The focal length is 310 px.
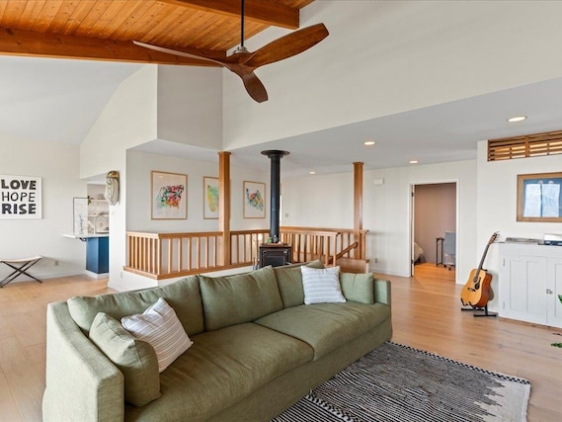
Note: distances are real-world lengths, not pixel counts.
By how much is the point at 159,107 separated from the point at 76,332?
3784mm

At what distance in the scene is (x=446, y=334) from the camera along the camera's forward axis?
341 centimetres

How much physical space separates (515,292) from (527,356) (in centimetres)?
123

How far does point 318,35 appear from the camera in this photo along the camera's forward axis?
2.53m

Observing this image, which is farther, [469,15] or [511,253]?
[511,253]

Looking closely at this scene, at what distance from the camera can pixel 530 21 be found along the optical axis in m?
2.55

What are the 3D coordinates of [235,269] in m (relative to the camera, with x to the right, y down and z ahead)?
(-0.81, 1.04, 5.60)

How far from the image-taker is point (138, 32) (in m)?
4.07

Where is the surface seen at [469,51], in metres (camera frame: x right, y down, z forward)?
(1.73, -1.45, 2.84)

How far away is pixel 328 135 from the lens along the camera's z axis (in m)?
4.27

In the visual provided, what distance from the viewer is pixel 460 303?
14.9ft

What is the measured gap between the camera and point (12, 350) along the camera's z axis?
3046 mm

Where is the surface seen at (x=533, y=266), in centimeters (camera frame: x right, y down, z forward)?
(309, 68, 378)

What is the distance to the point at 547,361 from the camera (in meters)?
2.81

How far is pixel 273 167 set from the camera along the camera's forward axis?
5475 millimetres

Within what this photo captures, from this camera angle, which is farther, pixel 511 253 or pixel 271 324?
pixel 511 253

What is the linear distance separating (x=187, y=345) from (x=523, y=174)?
4505mm

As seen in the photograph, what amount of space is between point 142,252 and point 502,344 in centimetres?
494

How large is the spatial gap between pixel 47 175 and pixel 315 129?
19.0ft

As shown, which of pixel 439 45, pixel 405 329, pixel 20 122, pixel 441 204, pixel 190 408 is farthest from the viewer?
pixel 441 204

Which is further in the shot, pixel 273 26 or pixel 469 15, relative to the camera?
pixel 273 26

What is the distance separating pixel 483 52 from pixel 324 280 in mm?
2526

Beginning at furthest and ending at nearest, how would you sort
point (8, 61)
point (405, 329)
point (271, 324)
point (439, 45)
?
1. point (8, 61)
2. point (405, 329)
3. point (439, 45)
4. point (271, 324)
